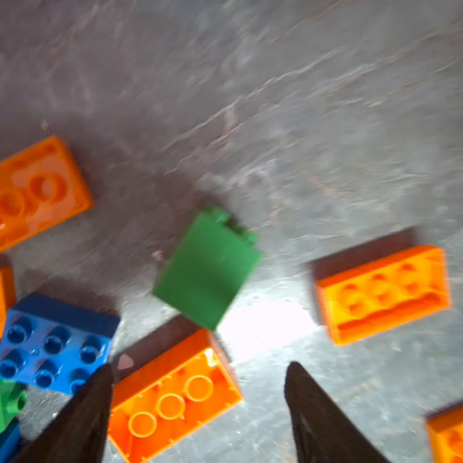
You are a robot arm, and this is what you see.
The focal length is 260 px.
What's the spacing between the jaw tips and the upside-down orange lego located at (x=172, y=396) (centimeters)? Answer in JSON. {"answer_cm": 5.4}
